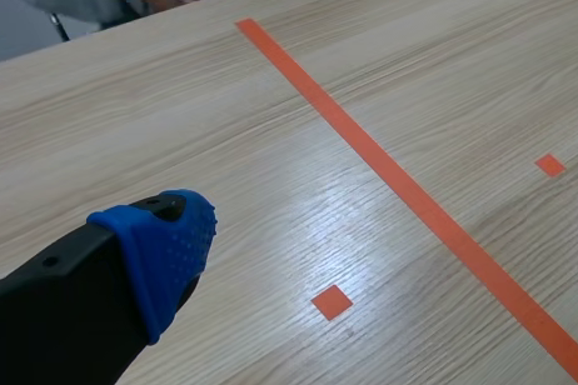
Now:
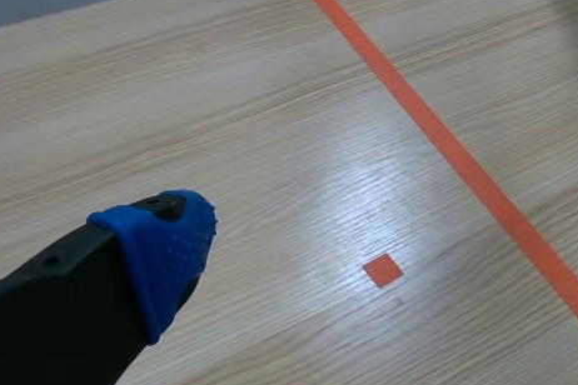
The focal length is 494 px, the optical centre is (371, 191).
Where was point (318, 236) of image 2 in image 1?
[265, 274]
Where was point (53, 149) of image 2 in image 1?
out of view
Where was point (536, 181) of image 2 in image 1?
[476, 198]
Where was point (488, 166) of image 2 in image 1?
[429, 188]
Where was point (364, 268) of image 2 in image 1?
[313, 302]
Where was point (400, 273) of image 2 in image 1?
[350, 303]
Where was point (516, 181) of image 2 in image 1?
[457, 200]
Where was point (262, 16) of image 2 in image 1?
[195, 57]
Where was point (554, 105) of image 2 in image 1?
[488, 122]
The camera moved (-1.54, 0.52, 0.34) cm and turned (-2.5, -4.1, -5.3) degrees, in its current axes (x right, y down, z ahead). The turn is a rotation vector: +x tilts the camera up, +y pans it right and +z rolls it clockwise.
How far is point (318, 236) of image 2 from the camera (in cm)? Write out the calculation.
In image 1: (265, 274)
Lens distortion: small
Corrected for the turn = (265, 274) rotated by (2.5, 4.1, 5.3) degrees = (296, 243)
Parallax in x = 296 - 318 = -22 px
Pixels from centre = 296 - 371 = -75 px
Depth = (focal length * move right - pixels from centre * move ahead) / parallax = (494 * (-1.54) - (-75) * 0.34) / (-22) = (-760.76 - (-25.5)) / (-22) = -735.26 / (-22) = 33.4 cm
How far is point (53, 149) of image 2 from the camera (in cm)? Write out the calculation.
In image 1: out of view, so can't triangulate
Depth ≈ 36.3 cm
